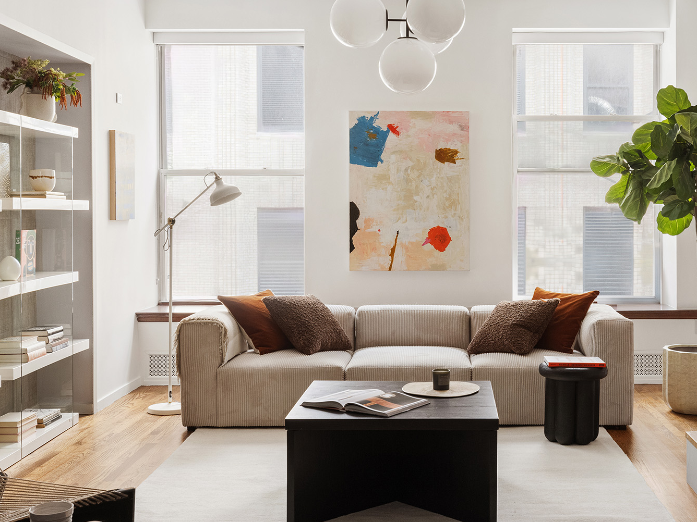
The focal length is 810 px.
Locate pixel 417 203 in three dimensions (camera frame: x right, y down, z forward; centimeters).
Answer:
(52, -42, 599)

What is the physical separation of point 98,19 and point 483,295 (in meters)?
3.19

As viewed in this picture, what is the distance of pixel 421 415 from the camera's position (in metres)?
3.22

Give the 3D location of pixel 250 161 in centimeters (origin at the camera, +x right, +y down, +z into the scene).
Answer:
(-74, -77, 646)

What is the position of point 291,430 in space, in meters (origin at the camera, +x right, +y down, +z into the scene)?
(-0.21, 0.65, 3.24)

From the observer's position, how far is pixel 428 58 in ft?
12.2

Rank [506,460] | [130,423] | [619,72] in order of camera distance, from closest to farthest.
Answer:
[506,460]
[130,423]
[619,72]

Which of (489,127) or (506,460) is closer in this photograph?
(506,460)

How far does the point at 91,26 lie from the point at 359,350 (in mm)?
2607

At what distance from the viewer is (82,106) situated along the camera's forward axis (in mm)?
5261

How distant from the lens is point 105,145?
5517 millimetres

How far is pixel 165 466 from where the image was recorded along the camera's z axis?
164 inches

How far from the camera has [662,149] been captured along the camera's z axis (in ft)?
15.2

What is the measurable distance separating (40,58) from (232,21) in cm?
168

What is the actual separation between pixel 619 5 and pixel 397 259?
99.3 inches

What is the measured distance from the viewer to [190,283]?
6.52 metres

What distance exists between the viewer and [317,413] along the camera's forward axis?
131 inches

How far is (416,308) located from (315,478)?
2287 mm

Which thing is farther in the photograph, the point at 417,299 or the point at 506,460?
the point at 417,299

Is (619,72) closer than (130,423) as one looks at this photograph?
No

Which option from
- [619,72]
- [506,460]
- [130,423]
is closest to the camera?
[506,460]

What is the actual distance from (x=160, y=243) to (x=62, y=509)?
4690 mm

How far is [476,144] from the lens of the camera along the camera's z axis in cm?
595
